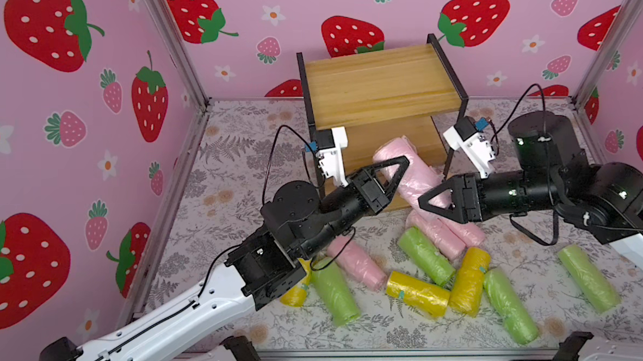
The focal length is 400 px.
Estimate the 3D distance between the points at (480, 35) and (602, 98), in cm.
42.6
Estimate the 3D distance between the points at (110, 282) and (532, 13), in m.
1.190
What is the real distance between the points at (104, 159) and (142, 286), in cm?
31.7
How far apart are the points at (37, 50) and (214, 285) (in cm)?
50.7
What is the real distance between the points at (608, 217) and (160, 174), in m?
1.016
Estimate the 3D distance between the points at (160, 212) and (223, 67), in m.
0.444
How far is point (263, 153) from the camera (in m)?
1.109
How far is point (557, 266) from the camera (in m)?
0.899
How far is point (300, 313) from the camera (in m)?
0.840
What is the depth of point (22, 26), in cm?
63.6
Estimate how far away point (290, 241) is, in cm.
50.2
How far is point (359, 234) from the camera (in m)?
0.953
